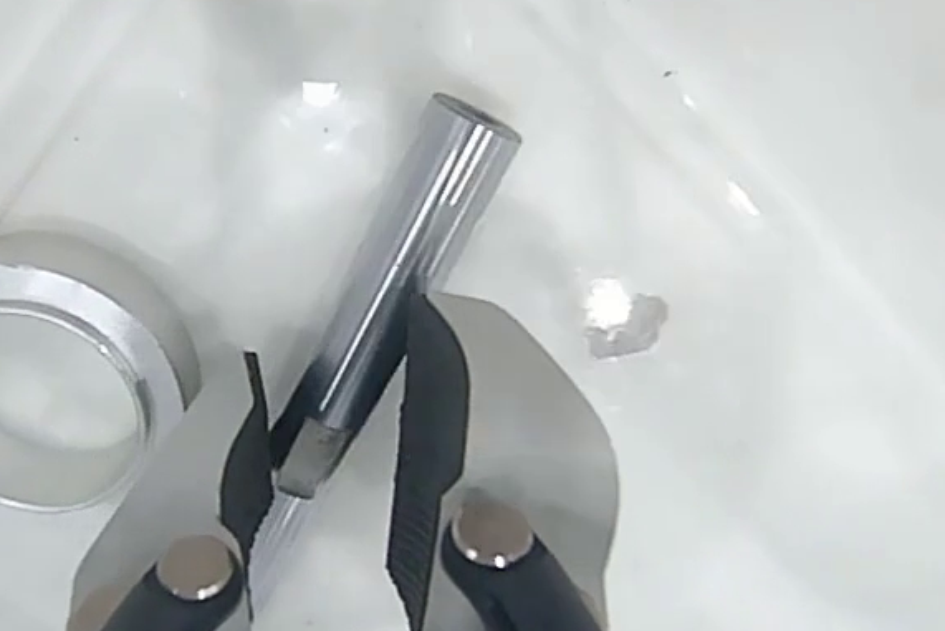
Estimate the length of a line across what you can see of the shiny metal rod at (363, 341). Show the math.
Real span ~ 7.8 cm
Edges: (286, 498), (479, 111)
Span in pixels = sqrt((479 - 286)**2 + (498 - 111)**2) = 432 px
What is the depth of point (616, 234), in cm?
13.6
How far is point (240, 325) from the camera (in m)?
0.14
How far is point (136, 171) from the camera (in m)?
0.13
